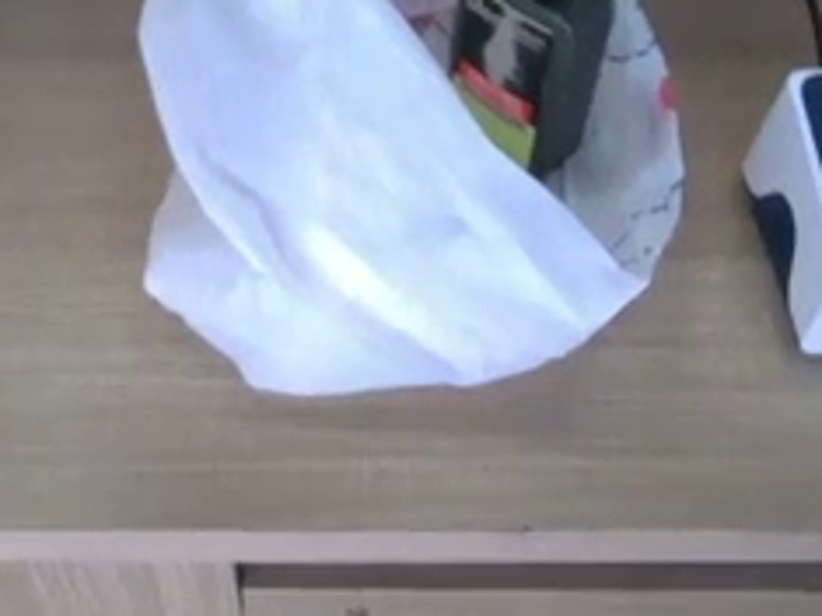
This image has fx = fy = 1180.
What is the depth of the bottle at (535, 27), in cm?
47.9
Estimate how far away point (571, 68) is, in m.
0.467
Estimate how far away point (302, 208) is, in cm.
42.7
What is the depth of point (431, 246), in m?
0.414
